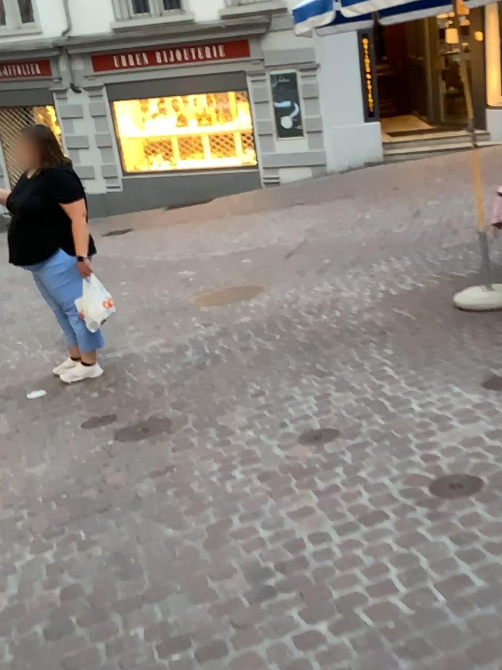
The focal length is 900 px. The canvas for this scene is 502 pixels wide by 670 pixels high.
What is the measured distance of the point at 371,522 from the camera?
3240 millimetres

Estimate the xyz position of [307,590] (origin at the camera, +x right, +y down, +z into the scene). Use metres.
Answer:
(0.18, 0.80, 2.88)

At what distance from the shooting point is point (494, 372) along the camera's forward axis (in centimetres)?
452

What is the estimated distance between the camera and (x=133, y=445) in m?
4.55

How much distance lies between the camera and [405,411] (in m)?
4.28

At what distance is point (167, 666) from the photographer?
2631mm

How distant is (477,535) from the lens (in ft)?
9.83

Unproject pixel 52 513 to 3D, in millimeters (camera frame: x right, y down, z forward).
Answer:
(-832, 747, 3892)

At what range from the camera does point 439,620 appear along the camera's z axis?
2576mm

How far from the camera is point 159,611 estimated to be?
294 centimetres

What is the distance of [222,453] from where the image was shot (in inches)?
165
